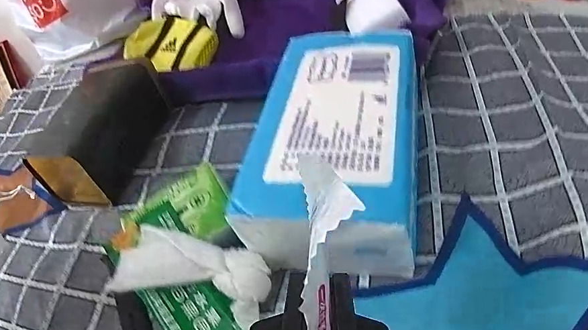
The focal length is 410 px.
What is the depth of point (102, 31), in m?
0.481
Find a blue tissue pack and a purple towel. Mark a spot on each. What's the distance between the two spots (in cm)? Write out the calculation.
Blue tissue pack: pixel (341, 99), depth: about 23.3 cm
Purple towel: pixel (289, 3), depth: about 44.8 cm
Gap in the image plane: about 16.6 cm
Depth gap = 44.8 - 23.3 = 21.5 cm
Straight-line distance = sqrt(gap in the image plane^2 + depth gap^2) = sqrt(16.6^2 + 21.5^2) = 27.2 cm
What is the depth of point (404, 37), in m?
0.265
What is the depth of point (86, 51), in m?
0.510
